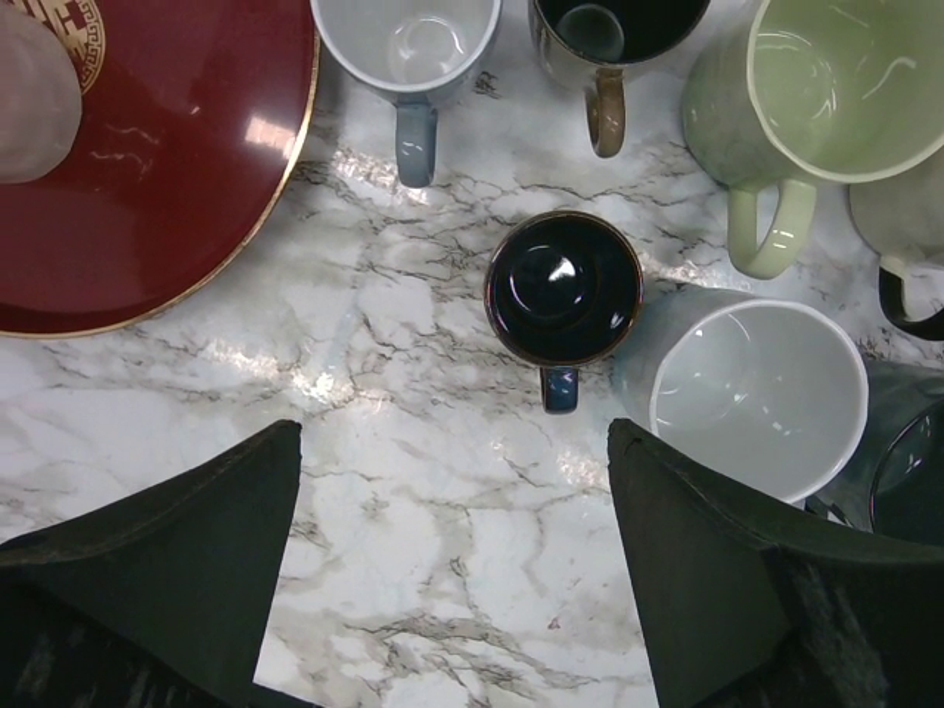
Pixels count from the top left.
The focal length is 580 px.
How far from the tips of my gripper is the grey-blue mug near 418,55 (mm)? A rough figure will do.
220
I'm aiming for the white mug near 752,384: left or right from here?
right
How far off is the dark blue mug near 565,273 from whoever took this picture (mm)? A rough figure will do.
299
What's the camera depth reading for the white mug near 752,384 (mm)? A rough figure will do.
316
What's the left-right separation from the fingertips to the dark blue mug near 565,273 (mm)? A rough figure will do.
right by 53
